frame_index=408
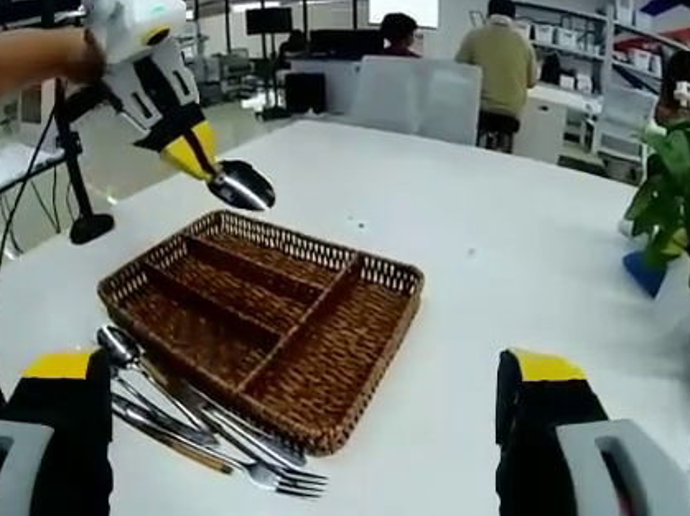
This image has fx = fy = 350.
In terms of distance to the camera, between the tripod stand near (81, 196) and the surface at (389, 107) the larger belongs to the surface at (389, 107).
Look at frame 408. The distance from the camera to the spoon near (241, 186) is 28.3 cm.
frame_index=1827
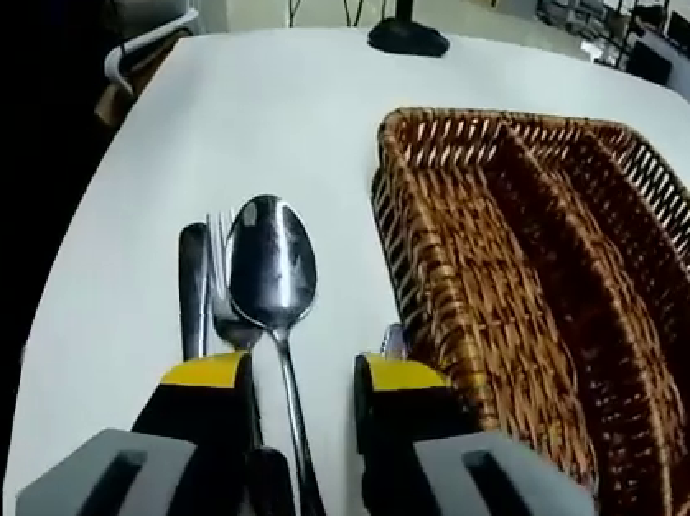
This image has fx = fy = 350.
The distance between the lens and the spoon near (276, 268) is 15.2 cm.
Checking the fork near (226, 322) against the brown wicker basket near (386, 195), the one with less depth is the fork.
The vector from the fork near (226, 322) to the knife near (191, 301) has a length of 2.3 cm.
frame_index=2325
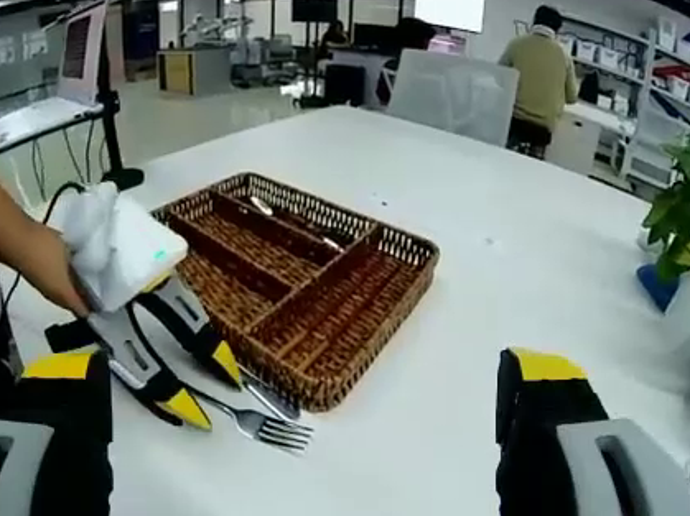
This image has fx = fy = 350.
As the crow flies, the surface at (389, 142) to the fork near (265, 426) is 81.4 cm.
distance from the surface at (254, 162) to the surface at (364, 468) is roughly 65.5 cm
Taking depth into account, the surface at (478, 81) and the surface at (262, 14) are 539.6 cm apart.
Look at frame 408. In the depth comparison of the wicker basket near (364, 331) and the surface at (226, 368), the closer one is the surface at (226, 368).
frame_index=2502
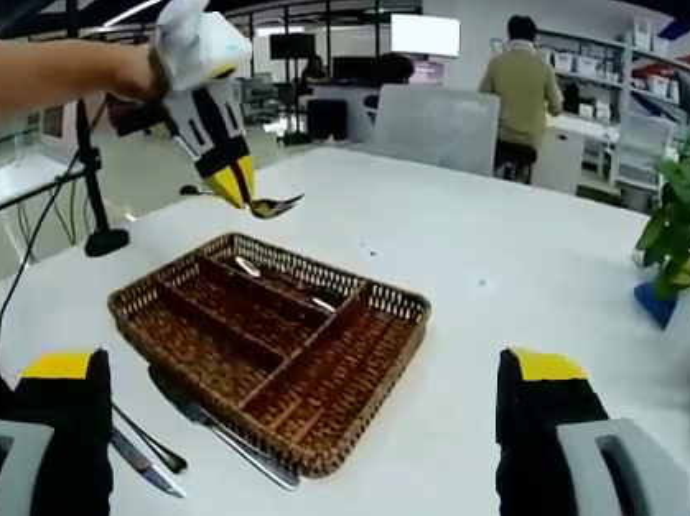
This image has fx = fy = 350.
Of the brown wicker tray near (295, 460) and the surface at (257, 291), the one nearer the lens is the brown wicker tray near (295, 460).
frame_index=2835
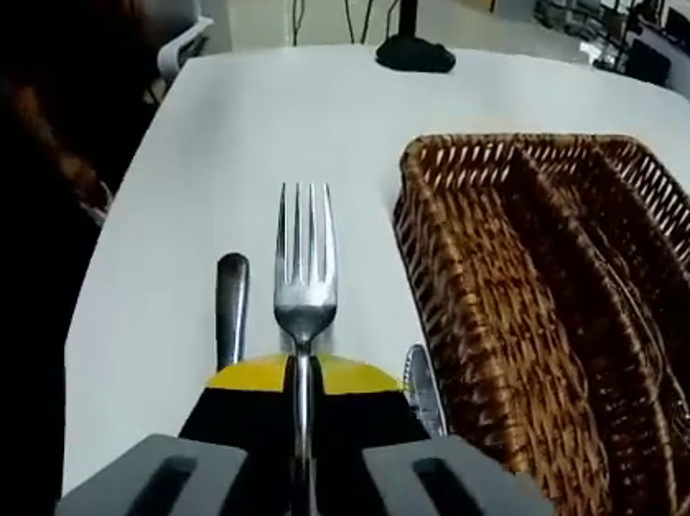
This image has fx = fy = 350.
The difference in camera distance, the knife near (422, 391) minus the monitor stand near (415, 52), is -20.4 cm.
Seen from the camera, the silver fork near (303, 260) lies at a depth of 14.9 cm.
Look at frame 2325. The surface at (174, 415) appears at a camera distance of 25.8 cm.
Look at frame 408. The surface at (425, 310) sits 46.0 cm from the camera.
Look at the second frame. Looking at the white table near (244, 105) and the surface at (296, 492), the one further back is the white table near (244, 105).
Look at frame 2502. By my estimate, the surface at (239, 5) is 472.3 cm from the camera.
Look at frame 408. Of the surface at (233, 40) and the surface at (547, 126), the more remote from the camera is the surface at (233, 40).
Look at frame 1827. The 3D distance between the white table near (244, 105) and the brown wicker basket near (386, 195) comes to 16.5 cm.
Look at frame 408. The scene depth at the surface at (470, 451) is 29.0 cm.
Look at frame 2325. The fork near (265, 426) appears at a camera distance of 27.3 cm.
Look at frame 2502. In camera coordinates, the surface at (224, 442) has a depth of 29.6 cm.
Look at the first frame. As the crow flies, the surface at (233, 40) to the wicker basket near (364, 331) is 586.3 cm.
